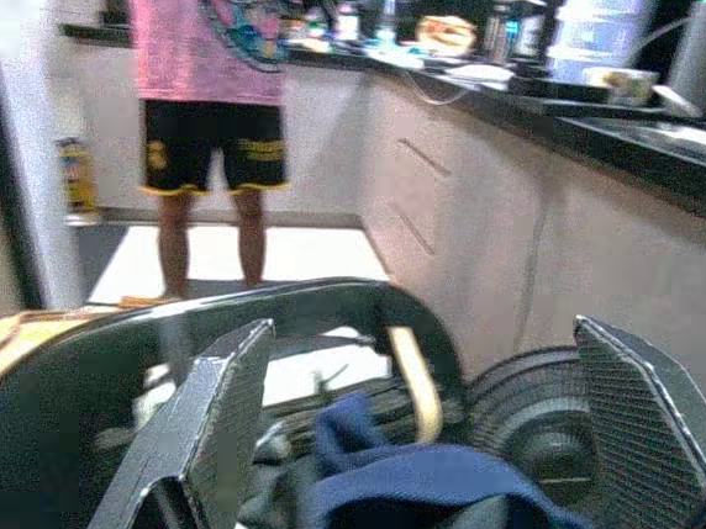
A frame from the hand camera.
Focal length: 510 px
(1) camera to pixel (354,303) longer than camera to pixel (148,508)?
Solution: Yes
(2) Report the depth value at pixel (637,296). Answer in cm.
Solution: Approx. 69.0 cm
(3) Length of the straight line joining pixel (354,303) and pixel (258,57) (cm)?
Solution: Approx. 86.7 cm
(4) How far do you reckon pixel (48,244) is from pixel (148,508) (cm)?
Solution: Approx. 110.5 cm
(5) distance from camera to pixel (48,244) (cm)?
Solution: Approx. 100.5 cm
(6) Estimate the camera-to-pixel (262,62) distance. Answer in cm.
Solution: Approx. 111.1 cm
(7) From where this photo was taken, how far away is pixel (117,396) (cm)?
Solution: Approx. 33.1 cm
